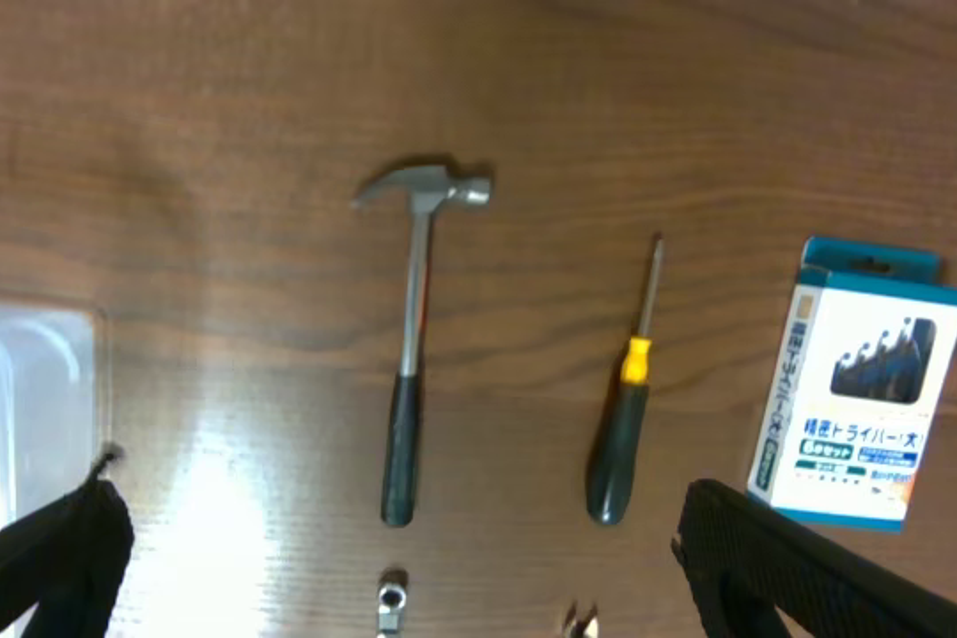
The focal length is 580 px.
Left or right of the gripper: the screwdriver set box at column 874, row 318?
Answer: right
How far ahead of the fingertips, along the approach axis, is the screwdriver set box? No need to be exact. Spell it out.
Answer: one hundred eighty-eight millimetres
